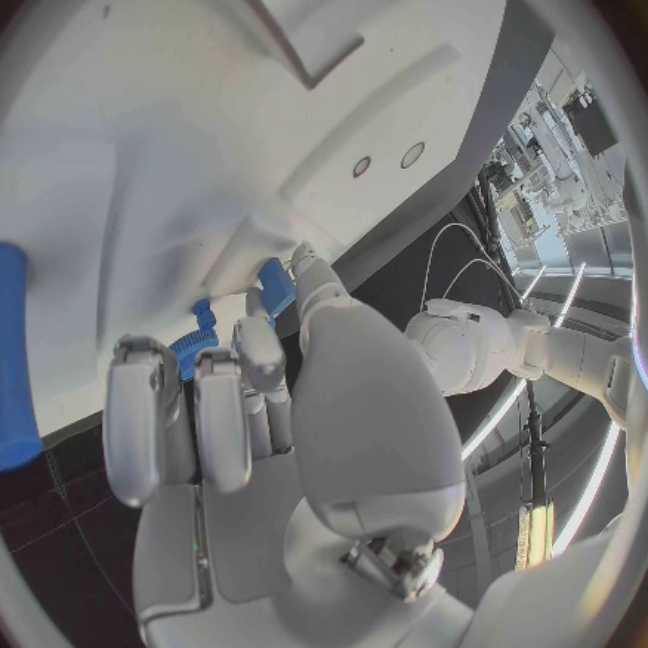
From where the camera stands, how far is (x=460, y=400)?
3.217ft

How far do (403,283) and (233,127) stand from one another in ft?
2.18

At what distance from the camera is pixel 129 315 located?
0.08 m

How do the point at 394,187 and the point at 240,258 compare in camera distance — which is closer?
the point at 240,258

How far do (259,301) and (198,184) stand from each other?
0.08 metres

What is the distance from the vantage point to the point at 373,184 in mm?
129

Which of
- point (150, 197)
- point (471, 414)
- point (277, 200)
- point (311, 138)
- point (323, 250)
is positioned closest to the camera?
point (150, 197)

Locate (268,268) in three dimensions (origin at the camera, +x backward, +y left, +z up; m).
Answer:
(-0.128, 0.037, 0.030)

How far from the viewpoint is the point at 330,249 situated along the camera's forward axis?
7.92 inches

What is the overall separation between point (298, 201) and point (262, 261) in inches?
1.74

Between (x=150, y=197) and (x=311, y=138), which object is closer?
(x=150, y=197)

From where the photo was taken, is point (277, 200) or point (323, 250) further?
point (323, 250)

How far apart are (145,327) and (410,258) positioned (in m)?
0.68

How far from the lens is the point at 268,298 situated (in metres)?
0.13

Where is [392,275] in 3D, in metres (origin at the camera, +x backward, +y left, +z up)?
(-0.644, -0.230, 0.129)

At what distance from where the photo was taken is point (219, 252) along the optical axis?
3.92 inches

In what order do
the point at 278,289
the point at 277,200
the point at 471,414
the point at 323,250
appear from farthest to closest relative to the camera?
the point at 471,414 → the point at 323,250 → the point at 278,289 → the point at 277,200

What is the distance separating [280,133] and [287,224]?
0.185 feet

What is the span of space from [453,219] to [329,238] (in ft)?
2.01

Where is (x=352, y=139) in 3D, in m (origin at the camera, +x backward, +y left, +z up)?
(-0.079, -0.015, 0.069)

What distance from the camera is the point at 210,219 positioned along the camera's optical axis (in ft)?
0.25

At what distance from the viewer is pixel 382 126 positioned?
8.0 cm

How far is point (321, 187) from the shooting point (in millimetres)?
98
